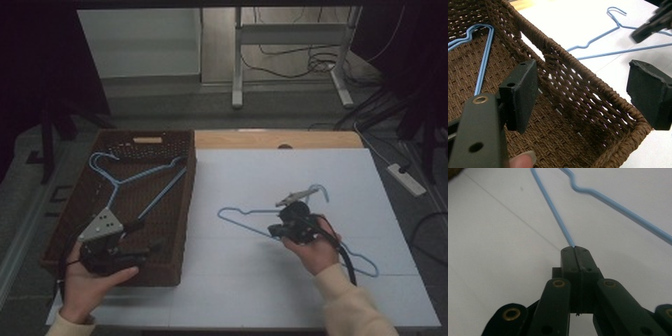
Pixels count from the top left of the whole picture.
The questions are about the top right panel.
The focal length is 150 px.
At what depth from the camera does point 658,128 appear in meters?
0.079

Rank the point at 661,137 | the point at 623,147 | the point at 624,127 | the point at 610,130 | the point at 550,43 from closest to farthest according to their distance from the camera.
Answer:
1. the point at 623,147
2. the point at 624,127
3. the point at 610,130
4. the point at 550,43
5. the point at 661,137

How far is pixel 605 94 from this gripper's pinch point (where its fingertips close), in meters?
0.051

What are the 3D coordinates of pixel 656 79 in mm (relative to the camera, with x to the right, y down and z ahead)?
(52, -2, 78)

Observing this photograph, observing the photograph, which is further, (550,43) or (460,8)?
(460,8)

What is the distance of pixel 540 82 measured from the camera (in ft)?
0.877

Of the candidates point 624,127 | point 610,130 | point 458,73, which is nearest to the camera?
point 624,127

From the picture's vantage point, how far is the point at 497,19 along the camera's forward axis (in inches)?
12.14

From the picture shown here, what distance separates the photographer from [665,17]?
258mm

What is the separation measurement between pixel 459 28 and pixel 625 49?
1.234 feet

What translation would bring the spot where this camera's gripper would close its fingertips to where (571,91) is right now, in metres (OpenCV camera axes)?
(0.001, 0.014, 0.088)

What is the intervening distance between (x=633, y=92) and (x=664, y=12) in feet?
0.872

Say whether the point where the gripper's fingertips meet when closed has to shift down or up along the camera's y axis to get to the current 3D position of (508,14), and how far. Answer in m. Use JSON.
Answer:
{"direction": "up", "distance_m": 0.107}

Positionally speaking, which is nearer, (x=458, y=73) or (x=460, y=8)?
(x=458, y=73)

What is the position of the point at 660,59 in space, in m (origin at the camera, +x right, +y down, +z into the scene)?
(0.246, -0.061, 0.350)

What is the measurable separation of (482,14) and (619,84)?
33.0cm

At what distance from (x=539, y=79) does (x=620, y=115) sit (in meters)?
0.160

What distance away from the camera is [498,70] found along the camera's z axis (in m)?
0.301

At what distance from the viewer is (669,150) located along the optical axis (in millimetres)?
221

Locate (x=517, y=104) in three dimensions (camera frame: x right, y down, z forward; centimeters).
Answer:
(-2.2, 1.1, 8.2)

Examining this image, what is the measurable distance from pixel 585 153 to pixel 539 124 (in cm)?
8.0

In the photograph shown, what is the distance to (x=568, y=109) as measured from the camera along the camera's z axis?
0.226 m

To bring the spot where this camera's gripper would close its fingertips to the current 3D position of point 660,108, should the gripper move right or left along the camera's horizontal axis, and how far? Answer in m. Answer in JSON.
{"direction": "right", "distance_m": 0.038}

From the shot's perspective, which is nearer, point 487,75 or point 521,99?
point 521,99

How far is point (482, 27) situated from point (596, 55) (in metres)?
0.270

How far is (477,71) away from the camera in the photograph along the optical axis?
11.69 inches

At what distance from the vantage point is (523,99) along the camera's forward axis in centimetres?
8.6
